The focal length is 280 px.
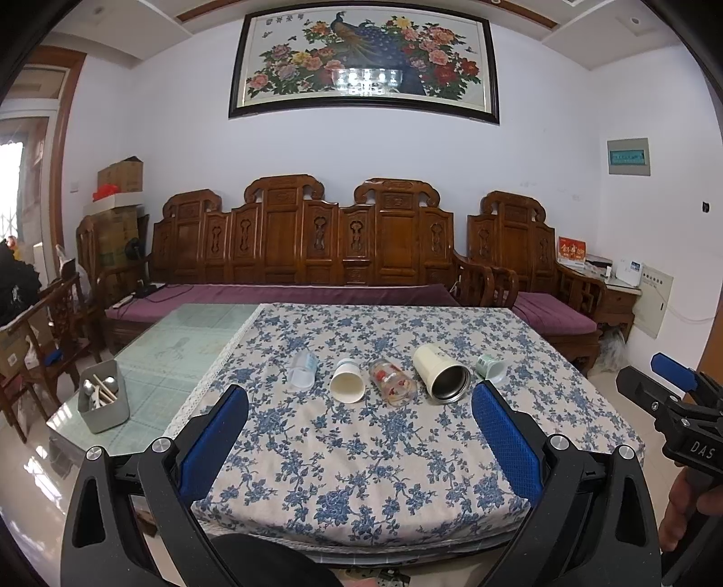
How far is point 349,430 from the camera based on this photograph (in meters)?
0.462

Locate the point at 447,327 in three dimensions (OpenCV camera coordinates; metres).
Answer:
(0.279, 0.065, 0.870)

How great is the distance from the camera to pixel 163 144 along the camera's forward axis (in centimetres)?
143.6

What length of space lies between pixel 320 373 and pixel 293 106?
5.483 ft

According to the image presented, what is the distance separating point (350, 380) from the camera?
523mm

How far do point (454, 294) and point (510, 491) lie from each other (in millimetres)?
1271

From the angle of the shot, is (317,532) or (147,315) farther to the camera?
(147,315)

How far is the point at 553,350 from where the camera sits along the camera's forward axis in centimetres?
71.4

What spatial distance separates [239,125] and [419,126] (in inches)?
46.51

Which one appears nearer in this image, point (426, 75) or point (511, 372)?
point (511, 372)

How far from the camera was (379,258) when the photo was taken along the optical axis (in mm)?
1636

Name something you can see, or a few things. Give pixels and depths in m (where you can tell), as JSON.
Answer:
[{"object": "blue-and-white floral tablecloth", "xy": [362, 452], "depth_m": 0.414}, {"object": "bare green glass tabletop", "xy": [181, 348]}]

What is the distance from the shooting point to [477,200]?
1.593 metres

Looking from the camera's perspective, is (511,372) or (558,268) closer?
(511,372)

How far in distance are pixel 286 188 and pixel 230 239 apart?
49.2 cm

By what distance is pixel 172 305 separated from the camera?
1.253 m

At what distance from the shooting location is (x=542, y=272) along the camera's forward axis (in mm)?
1604

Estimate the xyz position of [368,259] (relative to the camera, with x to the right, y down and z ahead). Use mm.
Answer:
(38, -281, 1633)
